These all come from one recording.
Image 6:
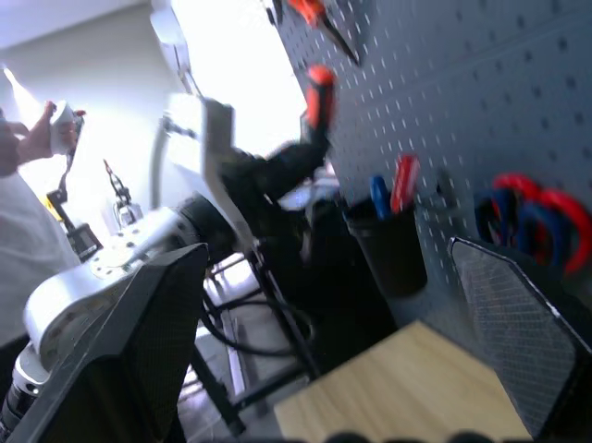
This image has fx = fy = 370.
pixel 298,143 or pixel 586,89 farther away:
Pixel 298,143.
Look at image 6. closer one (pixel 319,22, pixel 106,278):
Pixel 106,278.
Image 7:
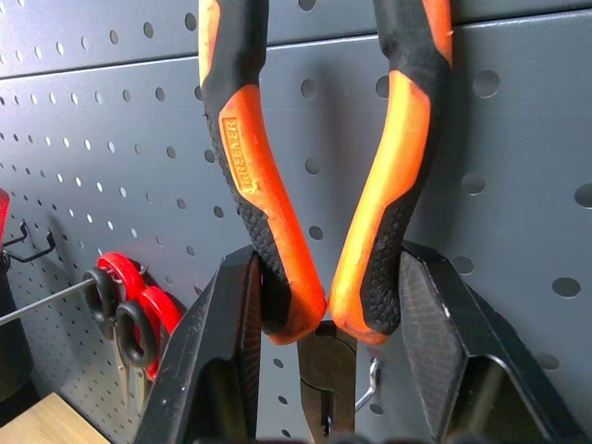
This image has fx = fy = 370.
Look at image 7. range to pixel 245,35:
0.071 m.
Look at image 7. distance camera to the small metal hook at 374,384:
0.140 m.
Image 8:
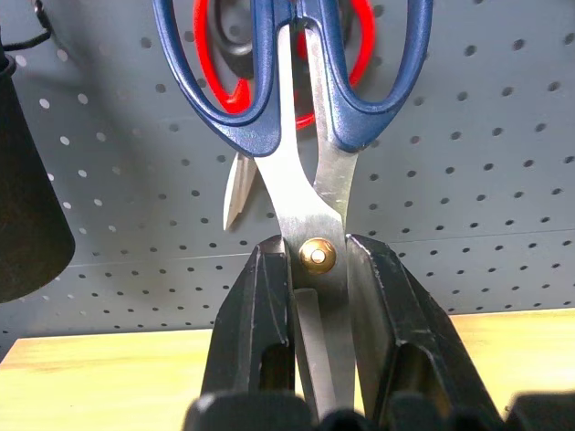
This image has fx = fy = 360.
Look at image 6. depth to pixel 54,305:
0.220 m.
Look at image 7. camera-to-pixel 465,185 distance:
0.097 m.
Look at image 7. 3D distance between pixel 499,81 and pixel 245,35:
0.059 m.
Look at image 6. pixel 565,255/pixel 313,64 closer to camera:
Pixel 565,255.
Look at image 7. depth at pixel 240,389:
0.064 m.
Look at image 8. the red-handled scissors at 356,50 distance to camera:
0.185 m.
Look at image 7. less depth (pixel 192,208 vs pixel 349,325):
Pixel 349,325.
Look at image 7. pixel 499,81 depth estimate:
0.084 m.
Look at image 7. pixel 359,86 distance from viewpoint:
0.102 m.
